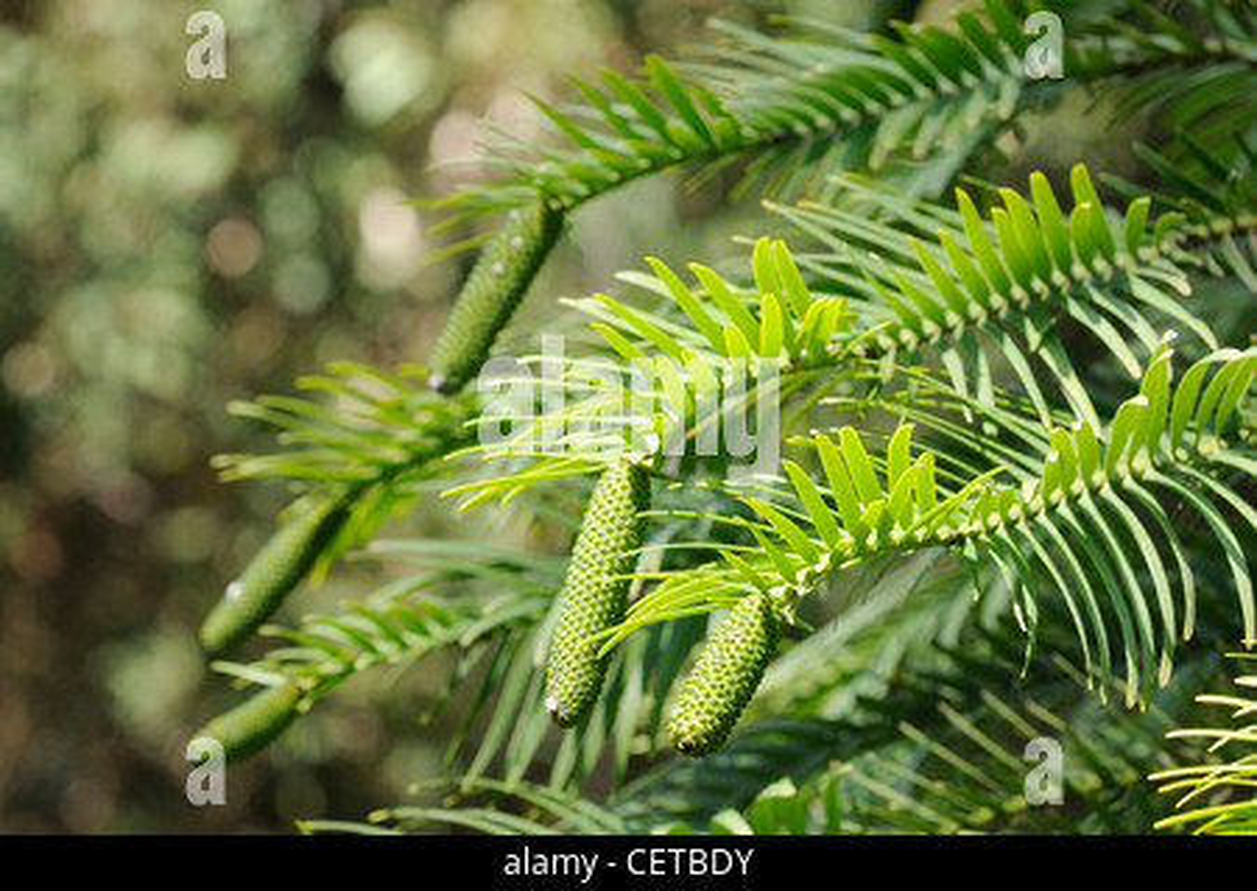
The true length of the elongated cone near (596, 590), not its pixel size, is 67 millimetres.
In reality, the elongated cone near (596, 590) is 16 millimetres wide.
